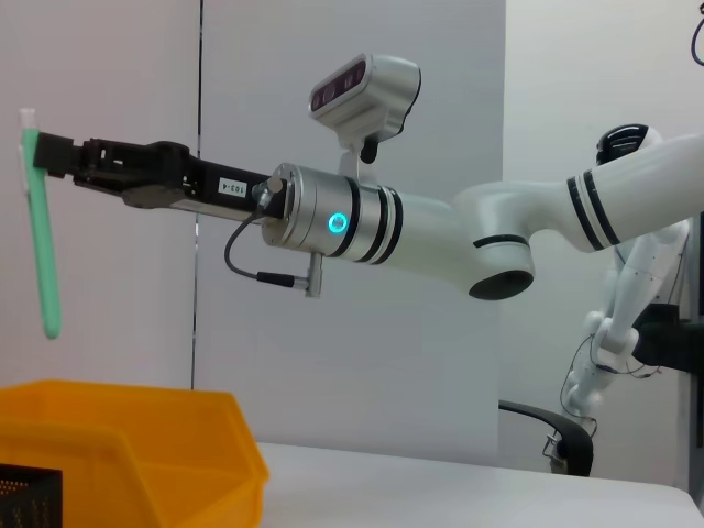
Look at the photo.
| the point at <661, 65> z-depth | 2.32 metres |
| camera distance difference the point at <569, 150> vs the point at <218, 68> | 1.50 metres |
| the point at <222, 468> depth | 0.52 metres |
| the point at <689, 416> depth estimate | 1.81 metres |
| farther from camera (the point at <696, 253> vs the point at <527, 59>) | the point at <527, 59> |
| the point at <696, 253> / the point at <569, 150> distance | 0.66 metres |
